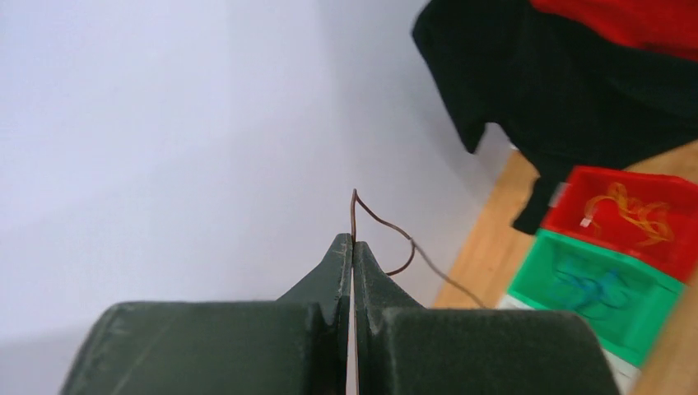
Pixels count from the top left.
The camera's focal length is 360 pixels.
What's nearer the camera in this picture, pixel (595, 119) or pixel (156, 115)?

pixel (156, 115)

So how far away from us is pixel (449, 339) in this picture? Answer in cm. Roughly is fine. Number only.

3

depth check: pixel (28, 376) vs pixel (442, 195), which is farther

pixel (442, 195)

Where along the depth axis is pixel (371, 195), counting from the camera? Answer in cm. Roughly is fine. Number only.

68

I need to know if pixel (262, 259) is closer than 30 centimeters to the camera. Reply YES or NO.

NO.

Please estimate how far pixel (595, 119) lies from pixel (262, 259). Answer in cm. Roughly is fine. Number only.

61

